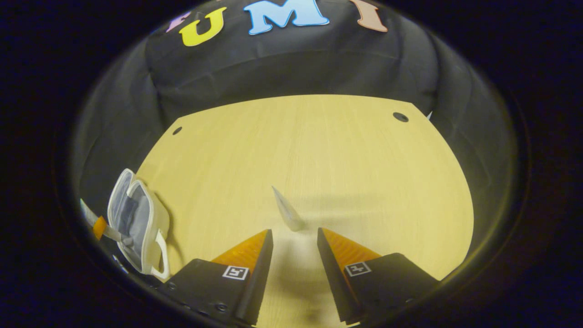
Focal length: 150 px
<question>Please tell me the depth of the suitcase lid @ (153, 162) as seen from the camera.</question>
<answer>No suitcase lid in view, so I can't say.</answer>
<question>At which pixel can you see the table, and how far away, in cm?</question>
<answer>(319, 145), 30.4 centimetres</answer>
